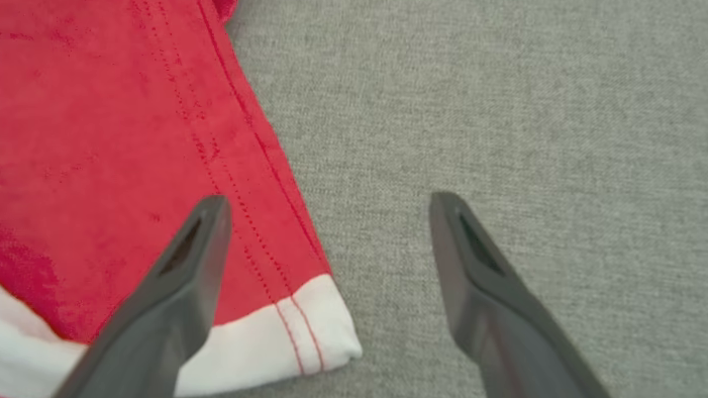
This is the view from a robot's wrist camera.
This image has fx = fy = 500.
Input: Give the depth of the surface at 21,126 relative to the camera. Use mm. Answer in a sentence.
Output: The surface at 21,126 appears at a camera distance of 138 millimeters.
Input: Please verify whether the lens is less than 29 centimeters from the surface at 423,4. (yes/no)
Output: Yes.
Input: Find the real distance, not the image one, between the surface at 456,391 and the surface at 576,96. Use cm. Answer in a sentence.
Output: The 3D distance between the surface at 456,391 and the surface at 576,96 comes to 10.6 centimeters.
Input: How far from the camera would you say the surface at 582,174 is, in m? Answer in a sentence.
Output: Measured from the camera, the surface at 582,174 is 0.161 meters away.
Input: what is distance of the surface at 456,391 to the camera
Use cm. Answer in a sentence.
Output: The surface at 456,391 is at a depth of 13.3 centimeters.
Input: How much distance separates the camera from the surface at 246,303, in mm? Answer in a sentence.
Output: Relative to the camera, the surface at 246,303 sits at a depth of 135 millimeters.
